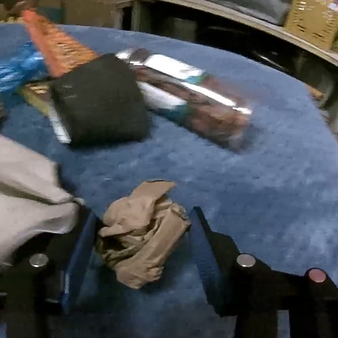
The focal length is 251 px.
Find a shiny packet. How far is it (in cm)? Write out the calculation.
Pixel: (193, 96)
Edges: (169, 119), (196, 67)
Apparent size = sqrt((196 - 169)**2 + (119 - 67)**2) = 59 px
Physical size ~ 5.8 cm
Depth = focal length * physical size / apparent size = 251 * 5.8 / 59 = 24.7 cm
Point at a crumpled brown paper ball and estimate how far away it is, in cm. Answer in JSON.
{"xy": [140, 238], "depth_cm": 11.0}
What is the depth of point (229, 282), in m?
0.067
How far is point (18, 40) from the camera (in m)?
0.374
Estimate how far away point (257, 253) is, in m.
0.151
